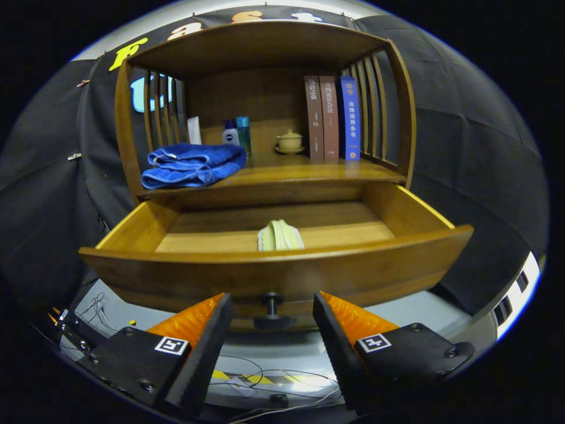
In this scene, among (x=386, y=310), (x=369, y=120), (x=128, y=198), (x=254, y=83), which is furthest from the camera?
(x=128, y=198)

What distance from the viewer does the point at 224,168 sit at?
0.346 metres

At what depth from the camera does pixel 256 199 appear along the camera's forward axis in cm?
46.6

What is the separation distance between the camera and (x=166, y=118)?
38.9 centimetres

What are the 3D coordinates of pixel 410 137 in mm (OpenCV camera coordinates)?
(235, -158, 269)

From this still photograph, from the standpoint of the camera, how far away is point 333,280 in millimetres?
146

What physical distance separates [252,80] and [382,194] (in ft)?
1.797

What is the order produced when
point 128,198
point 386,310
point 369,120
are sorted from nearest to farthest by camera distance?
point 386,310 < point 369,120 < point 128,198

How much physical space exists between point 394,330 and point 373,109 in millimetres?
500

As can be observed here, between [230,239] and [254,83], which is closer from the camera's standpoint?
[230,239]

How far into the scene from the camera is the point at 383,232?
0.356 metres

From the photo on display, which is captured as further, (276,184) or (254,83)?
(254,83)

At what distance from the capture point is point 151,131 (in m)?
0.326

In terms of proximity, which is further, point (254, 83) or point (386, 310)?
point (254, 83)

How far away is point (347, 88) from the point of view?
1.174 ft

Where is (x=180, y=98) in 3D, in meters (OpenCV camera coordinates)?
(-0.319, -0.430, 0.452)

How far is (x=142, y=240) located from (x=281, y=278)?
0.293m

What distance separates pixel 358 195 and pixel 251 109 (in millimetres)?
442

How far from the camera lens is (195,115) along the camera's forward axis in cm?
52.3

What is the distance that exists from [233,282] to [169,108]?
539mm

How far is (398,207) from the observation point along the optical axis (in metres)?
0.321

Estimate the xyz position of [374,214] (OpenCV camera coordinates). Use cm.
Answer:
(21.7, 0.5, 41.9)

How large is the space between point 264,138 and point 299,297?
567 mm
